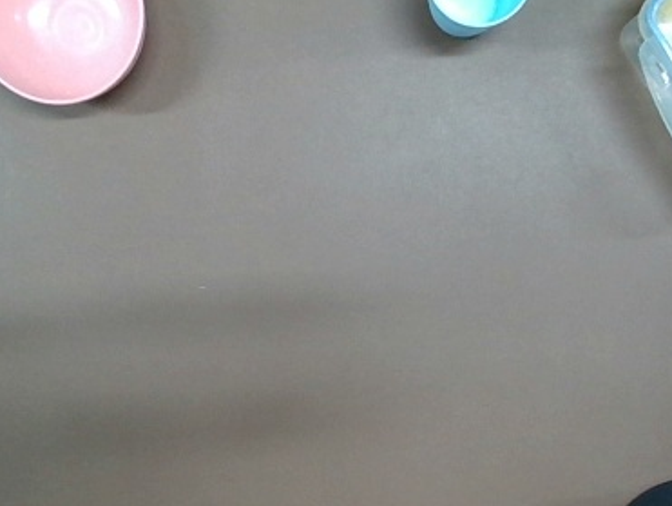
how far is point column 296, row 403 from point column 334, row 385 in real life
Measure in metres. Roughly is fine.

0.04 m

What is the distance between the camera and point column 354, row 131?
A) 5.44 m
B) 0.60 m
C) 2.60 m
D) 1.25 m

B

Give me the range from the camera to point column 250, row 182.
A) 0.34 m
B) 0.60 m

B

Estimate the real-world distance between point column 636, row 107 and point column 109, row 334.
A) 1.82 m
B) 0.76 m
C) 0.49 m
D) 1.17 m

C

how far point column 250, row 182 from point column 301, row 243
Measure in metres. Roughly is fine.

0.07 m

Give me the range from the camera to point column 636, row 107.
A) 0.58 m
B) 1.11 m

A

